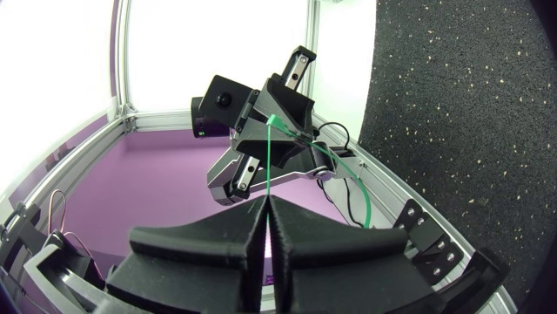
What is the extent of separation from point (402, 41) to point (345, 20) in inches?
10.11

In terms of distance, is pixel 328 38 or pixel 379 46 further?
pixel 328 38

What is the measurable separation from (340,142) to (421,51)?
1.078 ft

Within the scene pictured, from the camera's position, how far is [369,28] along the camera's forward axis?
15.30 inches

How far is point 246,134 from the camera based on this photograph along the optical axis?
163mm

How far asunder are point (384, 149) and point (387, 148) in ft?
0.037

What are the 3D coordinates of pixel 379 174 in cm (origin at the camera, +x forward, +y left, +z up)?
(37.3, -23.1, -5.9)

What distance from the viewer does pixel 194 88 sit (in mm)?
693

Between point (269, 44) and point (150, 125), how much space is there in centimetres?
55.5

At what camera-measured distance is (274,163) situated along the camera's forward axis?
18.4cm

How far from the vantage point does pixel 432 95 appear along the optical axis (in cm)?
24.6

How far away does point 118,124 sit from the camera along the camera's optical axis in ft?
1.891

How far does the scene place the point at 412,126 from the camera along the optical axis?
0.301 metres

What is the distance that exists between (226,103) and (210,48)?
0.577 m

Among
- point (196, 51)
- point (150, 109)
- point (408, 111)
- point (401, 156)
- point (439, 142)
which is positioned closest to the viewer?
point (439, 142)

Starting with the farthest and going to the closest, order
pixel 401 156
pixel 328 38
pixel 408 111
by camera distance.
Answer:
pixel 328 38 → pixel 401 156 → pixel 408 111

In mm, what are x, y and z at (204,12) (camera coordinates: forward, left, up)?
(578, 245, 496)

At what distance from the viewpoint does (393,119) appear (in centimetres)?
35.1

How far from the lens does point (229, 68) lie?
27.29 inches

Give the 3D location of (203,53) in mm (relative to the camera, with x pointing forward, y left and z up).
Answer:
(647, 249, 347)

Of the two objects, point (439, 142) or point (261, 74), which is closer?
point (439, 142)

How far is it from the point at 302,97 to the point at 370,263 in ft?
0.510

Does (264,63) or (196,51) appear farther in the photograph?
(264,63)
